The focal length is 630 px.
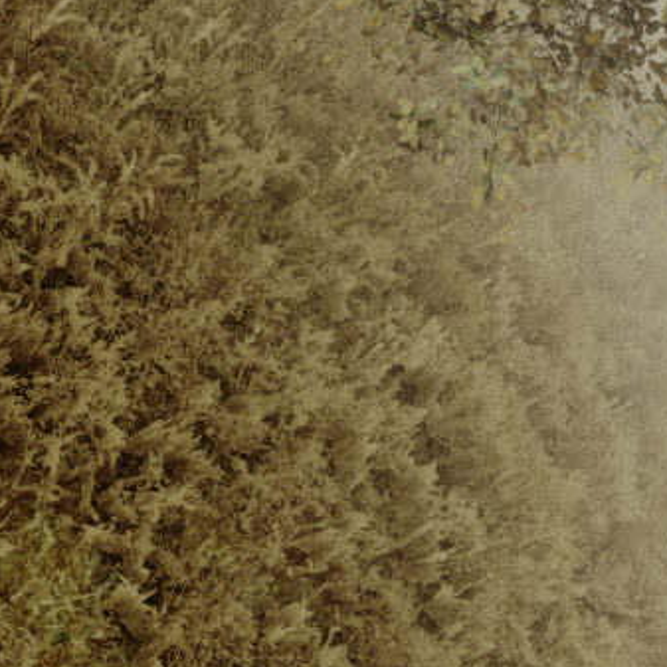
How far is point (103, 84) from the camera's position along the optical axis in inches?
151

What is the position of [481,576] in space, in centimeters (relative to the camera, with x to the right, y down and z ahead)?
(93, 149, 408)

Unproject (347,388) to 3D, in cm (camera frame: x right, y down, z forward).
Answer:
(8, 30, 367)

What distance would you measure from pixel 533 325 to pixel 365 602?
10.3 ft

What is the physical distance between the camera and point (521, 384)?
5.48 m

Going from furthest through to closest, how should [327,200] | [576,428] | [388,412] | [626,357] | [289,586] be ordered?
[626,357]
[576,428]
[327,200]
[388,412]
[289,586]

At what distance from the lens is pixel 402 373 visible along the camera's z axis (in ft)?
15.0

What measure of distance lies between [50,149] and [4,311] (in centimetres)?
118

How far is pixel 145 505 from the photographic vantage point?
9.70ft

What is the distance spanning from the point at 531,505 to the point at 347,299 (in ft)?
6.18

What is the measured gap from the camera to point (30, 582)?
8.83 ft

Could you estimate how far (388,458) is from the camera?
3.90 metres

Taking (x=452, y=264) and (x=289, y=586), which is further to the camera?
(x=452, y=264)

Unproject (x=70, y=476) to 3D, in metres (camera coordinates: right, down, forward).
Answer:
(-1.15, 0.61, 2.87)

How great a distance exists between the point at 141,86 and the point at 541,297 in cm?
390

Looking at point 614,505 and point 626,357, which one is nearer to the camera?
point 614,505

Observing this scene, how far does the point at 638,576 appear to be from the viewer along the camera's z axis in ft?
17.0

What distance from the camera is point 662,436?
6.04 meters

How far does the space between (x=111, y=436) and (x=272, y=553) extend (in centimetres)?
134

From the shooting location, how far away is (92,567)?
2.91 meters

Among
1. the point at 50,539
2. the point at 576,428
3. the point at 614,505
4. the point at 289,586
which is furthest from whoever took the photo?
the point at 576,428

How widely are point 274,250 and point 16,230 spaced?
124cm

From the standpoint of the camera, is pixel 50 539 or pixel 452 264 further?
pixel 452 264
